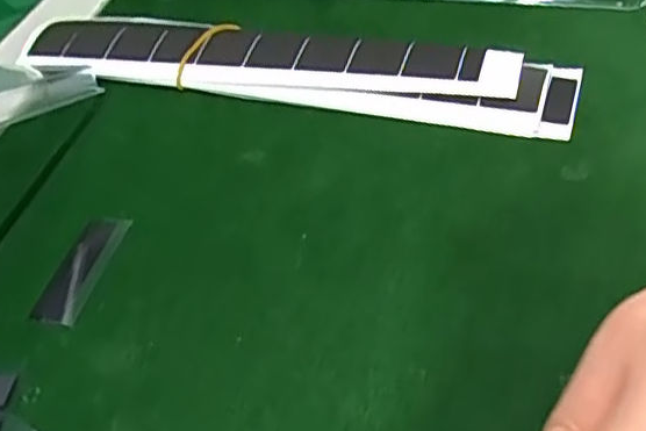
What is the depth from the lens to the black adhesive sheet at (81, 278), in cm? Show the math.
Opposite edges: (110, 218), (50, 323)
Real size parallel to the image plane ≈ 4.4 cm
Size in pixels = sqrt((110 - 50)^2 + (323 - 218)^2) = 121 px
Focal length ≈ 710 px
Depth = focal length * real size / size in pixels = 710 * 4.4 / 121 = 25.8 cm
